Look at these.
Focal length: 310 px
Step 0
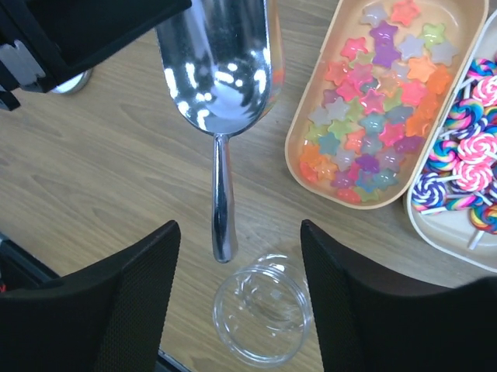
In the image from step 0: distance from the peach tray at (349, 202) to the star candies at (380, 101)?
around 9.2 cm

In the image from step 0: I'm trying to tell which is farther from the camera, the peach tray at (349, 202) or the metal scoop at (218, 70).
the peach tray

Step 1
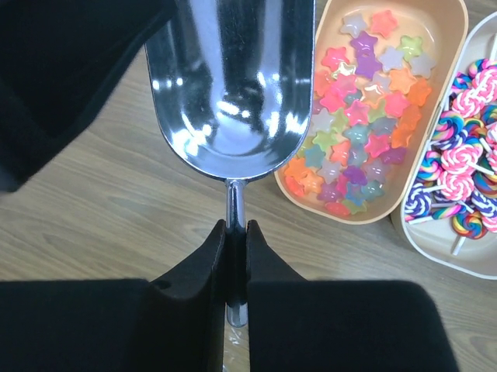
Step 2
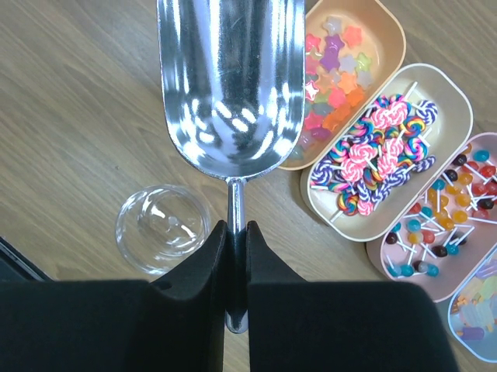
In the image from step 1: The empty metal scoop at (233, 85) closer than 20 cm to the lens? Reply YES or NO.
YES

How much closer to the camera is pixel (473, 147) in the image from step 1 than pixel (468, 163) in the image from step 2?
10.9 cm

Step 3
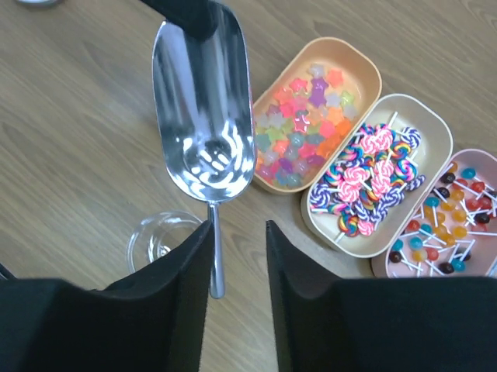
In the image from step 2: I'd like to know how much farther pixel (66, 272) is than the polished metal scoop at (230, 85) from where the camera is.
around 20.7 cm

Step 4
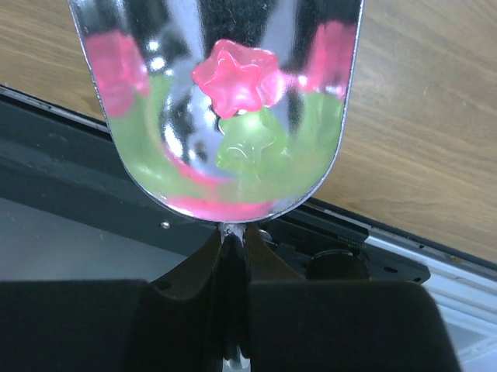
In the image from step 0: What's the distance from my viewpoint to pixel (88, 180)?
around 38.9 cm

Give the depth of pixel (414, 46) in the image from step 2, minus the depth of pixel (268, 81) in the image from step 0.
21.3 cm

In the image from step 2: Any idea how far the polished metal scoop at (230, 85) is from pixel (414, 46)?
around 31.8 cm

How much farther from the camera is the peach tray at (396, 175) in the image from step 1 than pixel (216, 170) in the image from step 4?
14.9 cm

